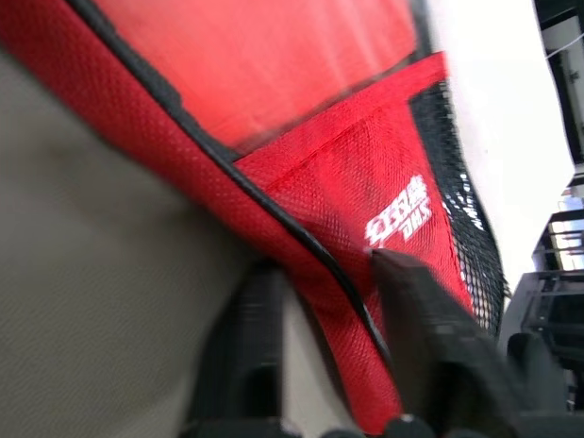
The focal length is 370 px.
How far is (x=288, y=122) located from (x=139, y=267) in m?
0.06

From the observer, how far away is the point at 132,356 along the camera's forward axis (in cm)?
8.0

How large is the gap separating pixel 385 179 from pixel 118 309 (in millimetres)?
85

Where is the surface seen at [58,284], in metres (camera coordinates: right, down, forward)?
(-0.046, 0.013, 0.072)

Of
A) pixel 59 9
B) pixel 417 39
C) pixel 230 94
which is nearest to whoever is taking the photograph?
pixel 59 9

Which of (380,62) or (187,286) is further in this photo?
(380,62)

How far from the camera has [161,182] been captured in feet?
0.27

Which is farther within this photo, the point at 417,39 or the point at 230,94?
the point at 417,39

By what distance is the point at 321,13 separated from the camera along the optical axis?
12.1 cm

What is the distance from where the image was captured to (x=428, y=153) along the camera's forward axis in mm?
150

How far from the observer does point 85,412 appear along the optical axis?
74 millimetres

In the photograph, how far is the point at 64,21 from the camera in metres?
0.07

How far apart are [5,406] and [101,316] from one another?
2.1 centimetres

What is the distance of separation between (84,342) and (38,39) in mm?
60

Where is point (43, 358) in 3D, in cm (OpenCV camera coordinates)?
(-4.8, 2.7, 7.0)

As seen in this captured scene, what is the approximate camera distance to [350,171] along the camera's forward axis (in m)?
0.11

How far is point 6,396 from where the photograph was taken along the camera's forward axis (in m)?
0.07

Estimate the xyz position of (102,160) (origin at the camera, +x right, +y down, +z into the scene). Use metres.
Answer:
(-0.040, -0.013, 0.078)

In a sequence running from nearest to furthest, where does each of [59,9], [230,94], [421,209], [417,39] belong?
[59,9] < [230,94] < [421,209] < [417,39]

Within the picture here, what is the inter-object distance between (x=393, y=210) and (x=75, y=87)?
0.09 meters

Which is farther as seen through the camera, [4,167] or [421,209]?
[421,209]

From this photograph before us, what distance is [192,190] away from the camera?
7.8 centimetres

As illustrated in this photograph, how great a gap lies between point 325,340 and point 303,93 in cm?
7.6
